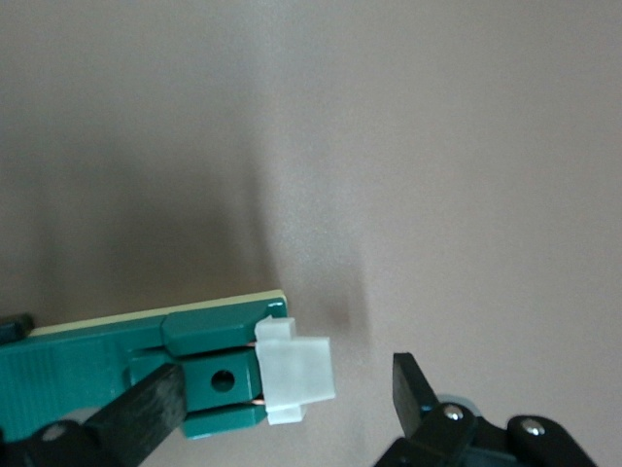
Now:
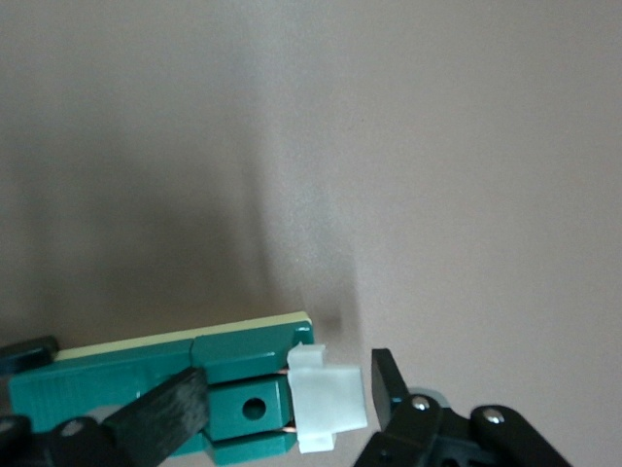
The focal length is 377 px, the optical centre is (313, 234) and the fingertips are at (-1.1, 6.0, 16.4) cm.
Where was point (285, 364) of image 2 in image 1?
[253, 336]
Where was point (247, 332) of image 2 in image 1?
[220, 308]
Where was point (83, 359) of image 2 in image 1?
[55, 334]
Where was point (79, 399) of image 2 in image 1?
[50, 373]
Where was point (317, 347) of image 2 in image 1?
[285, 320]
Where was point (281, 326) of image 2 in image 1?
[255, 302]
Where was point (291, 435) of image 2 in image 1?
[260, 408]
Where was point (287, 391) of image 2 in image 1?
[255, 364]
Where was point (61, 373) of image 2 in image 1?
[31, 347]
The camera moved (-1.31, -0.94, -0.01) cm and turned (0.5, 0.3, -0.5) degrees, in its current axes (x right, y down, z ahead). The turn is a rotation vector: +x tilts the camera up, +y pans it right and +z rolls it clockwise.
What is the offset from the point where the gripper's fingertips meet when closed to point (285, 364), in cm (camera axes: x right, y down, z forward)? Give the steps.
Match in image 1: (253, 336)
Lens distortion: small
Corrected for the turn = (253, 336) rotated by (-0.5, -0.3, 0.5) degrees = (250, 339)
Shift in x = 250 - 285 = -35 px
Pixels from centre = 250 - 313 = -63 px
Depth = (focal length * move right - pixels from centre * move ahead) / shift = (377 * (-1.31) - (-63) * (-0.01)) / (-35) = (-493.87 - 0.63) / (-35) = -494.5 / (-35) = 14.1 cm
Right of the camera = (x - centre x) * depth / focal length = (285 - 313) * 14.1 / 377 = -1.0 cm
Down from the camera = (y - centre y) * depth / focal length = (364 - 234) * 14.1 / 377 = 4.9 cm
From the fingertips = (right, down, depth) - fingertips = (-1.0, 4.9, 14.1) - (-1.1, 6.0, 16.4) = (0.1, -1.1, -2.3) cm
Between the fingers? maybe
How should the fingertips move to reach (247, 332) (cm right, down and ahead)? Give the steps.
Match in image 1: (220, 308)
Lens distortion: small
Corrected for the turn = (220, 308) rotated by (-0.5, -0.3, 0.5) degrees = (217, 311)
Shift in x = 217 - 247 = -30 px
Pixels from centre = 217 - 313 = -96 px
Depth = (focal length * move right - pixels from centre * move ahead) / shift = (377 * (-1.31) - (-96) * (-0.01)) / (-30) = (-493.87 - 0.96) / (-30) = -494.83 / (-30) = 16.5 cm
Right of the camera = (x - centre x) * depth / focal length = (247 - 313) * 16.5 / 377 = -2.9 cm
Down from the camera = (y - centre y) * depth / focal length = (332 - 234) * 16.5 / 377 = 4.3 cm
From the fingertips = (right, down, depth) - fingertips = (-2.9, 4.3, 16.5) - (-1.1, 6.0, 16.4) = (-1.8, -1.7, 0.1) cm
Between the fingers? maybe
